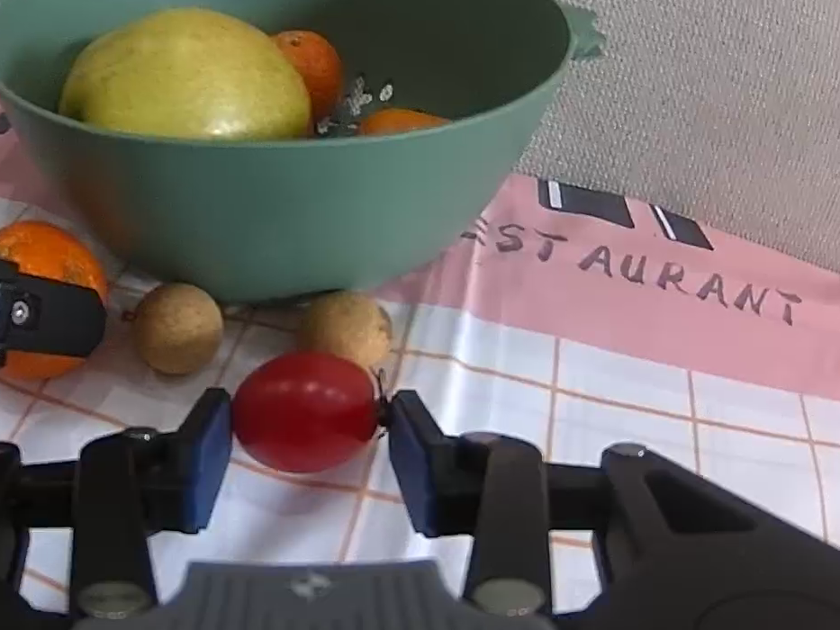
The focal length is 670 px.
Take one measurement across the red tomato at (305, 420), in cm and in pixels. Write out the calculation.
Real span ≈ 2.7 cm
Edges: (305, 351), (305, 473)
Span in pixels = 473 - 351 = 122 px
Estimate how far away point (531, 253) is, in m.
0.241
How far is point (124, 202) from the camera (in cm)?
16.5
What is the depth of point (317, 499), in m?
0.161
